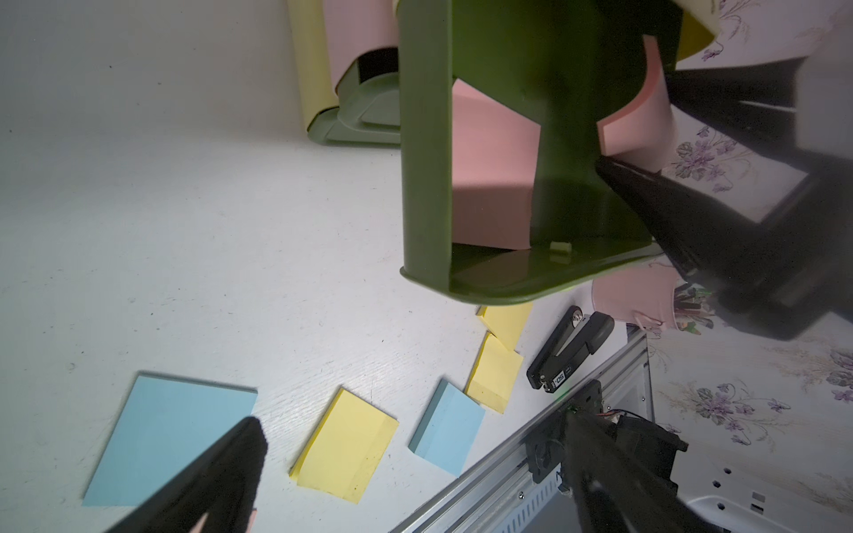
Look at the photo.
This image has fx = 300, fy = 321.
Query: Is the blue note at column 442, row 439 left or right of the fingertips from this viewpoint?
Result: right
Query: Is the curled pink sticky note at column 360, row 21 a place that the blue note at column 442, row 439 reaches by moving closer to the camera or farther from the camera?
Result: closer
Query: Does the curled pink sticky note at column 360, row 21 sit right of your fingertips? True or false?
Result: false
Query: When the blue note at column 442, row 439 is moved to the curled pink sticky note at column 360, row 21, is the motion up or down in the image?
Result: up
